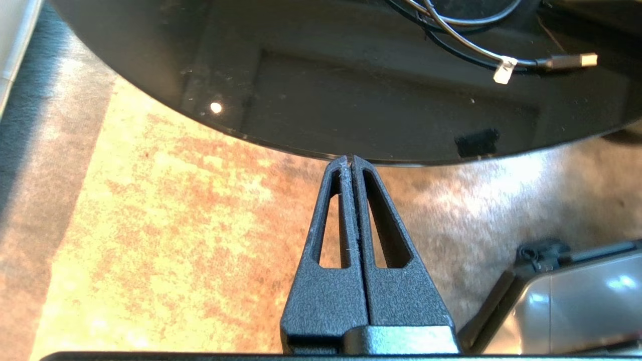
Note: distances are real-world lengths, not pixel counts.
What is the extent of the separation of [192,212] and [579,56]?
2.315ft

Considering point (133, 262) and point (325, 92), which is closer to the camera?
point (325, 92)

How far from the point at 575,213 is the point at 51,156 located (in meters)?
1.21

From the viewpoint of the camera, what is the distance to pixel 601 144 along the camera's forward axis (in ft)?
2.23

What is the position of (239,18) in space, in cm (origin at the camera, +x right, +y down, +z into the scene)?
(-7.4, -15.2, 28.9)

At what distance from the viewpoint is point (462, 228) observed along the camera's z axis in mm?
686

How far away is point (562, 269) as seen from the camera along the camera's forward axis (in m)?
0.46

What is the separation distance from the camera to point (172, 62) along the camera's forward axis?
0.29 meters

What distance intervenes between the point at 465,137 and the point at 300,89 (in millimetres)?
143

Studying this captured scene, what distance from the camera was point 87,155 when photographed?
2.497 ft

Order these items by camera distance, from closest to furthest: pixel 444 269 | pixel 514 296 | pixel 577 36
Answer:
pixel 577 36 → pixel 514 296 → pixel 444 269

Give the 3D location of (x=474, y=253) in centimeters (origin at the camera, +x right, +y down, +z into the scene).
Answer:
(32.6, 14.7, 67.7)

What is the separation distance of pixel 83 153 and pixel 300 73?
0.74 metres

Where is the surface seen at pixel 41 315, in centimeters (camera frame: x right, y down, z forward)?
(-65.7, 30.6, 73.5)

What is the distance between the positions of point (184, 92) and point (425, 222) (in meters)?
0.56

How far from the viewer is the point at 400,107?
267 mm

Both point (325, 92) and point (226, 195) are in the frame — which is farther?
point (226, 195)

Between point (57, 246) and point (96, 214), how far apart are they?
12.1cm

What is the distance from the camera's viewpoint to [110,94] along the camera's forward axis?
77.3cm

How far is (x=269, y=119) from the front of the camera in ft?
0.90

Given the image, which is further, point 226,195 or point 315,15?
point 226,195

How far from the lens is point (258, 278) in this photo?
2.270 feet

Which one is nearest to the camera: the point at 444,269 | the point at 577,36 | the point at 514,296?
the point at 577,36
